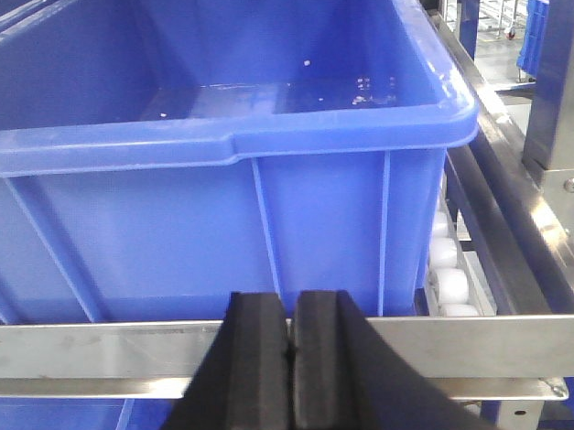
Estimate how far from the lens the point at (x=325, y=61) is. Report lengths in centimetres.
66.2 cm

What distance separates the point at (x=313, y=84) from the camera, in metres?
0.656 m

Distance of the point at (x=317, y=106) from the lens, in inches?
23.7 in

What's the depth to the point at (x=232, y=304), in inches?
4.3 in

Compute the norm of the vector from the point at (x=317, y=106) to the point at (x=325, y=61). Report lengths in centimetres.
10.2 cm

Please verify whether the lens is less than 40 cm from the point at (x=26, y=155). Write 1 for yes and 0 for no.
1

